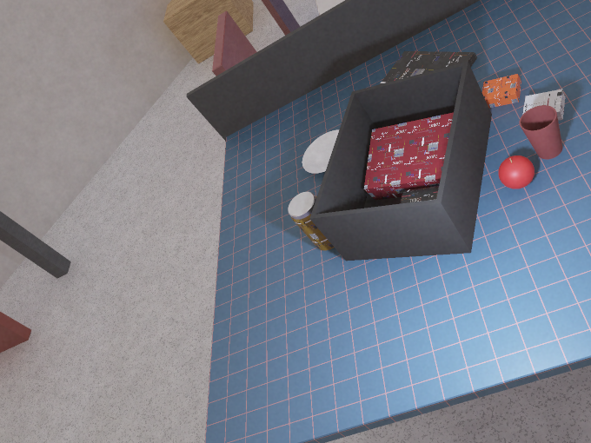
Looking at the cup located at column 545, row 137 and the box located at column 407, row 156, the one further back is the box.
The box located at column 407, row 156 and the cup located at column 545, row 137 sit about 0.3 metres from each other.
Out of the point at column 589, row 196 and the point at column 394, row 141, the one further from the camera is the point at column 394, row 141.
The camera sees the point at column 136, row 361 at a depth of 2.6 metres.
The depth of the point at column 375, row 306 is 1.3 metres.
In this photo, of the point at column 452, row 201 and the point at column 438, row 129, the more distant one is the point at column 438, row 129.
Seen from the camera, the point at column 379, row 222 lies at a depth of 1.2 metres.
